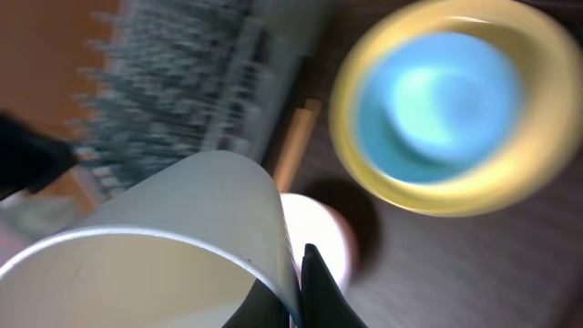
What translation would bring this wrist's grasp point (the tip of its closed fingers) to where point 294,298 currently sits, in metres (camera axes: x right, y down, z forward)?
(0.001, -0.005, -0.029)

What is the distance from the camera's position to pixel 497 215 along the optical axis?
9.35 inches

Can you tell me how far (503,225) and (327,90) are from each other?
211 millimetres

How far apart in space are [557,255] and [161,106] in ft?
1.781

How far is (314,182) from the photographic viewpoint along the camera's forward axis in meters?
0.341

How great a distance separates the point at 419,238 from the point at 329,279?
232 millimetres

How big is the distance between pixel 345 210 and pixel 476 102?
0.517 ft

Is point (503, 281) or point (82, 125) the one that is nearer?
point (503, 281)

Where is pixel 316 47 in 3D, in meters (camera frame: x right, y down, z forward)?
(0.032, -0.134, 0.345)

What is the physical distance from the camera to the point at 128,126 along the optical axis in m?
0.570

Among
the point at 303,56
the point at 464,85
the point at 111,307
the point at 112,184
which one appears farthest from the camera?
the point at 112,184

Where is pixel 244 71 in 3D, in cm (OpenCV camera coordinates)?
(-4.4, -9.2, 29.7)

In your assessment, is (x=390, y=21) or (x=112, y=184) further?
(x=112, y=184)

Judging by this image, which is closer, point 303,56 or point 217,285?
point 217,285

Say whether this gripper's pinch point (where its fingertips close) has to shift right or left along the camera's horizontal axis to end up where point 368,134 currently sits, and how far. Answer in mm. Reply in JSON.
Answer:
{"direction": "right", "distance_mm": 75}

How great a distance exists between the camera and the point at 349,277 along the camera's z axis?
30.7 centimetres

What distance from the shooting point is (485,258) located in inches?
9.47

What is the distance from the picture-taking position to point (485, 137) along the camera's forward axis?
241mm

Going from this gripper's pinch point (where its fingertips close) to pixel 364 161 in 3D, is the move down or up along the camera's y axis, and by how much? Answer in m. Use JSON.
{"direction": "up", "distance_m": 0.036}

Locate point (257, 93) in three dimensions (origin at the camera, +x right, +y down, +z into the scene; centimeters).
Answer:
(-3.4, -7.5, 32.0)

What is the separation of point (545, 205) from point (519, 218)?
19 millimetres

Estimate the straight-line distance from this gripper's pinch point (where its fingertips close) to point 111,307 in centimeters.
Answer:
6.2

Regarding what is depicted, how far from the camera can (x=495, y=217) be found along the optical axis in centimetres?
23.9

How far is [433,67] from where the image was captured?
0.265 m

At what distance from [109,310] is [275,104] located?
0.273 m

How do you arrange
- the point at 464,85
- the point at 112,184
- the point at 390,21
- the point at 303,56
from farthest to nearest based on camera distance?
the point at 112,184 > the point at 303,56 > the point at 390,21 > the point at 464,85

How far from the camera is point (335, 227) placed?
0.287 metres
